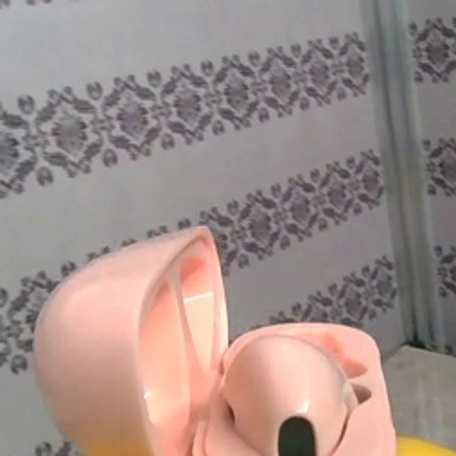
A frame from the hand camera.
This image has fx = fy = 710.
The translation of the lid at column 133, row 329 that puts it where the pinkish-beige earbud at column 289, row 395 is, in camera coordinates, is 1.4 cm right, 0.7 cm down and 0.3 cm forward.
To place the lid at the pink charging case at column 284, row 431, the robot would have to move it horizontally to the right in the image.
